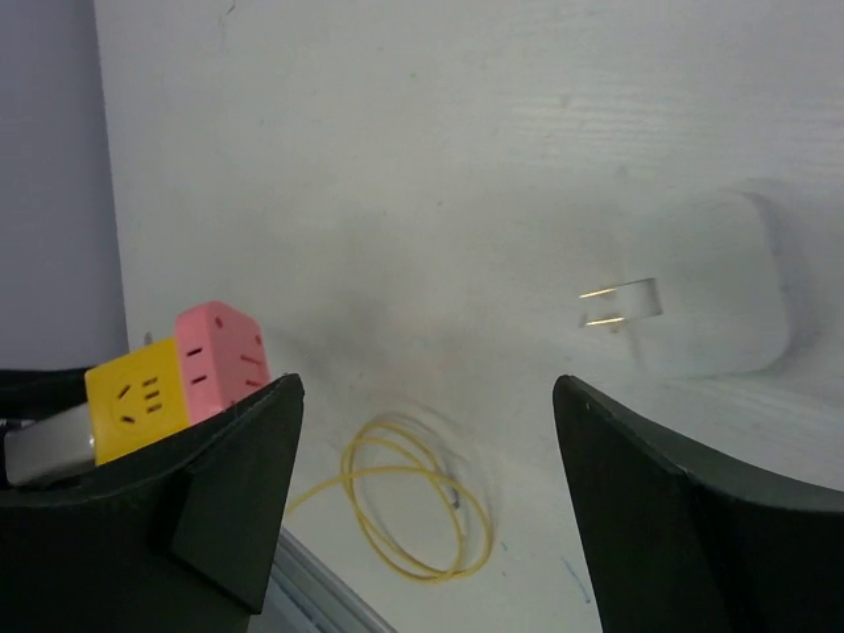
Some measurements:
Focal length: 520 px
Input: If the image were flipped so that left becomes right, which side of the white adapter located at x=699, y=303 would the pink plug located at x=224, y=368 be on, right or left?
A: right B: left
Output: A
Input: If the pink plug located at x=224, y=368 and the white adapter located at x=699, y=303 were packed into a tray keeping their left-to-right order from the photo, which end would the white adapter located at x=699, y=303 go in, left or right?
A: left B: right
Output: B
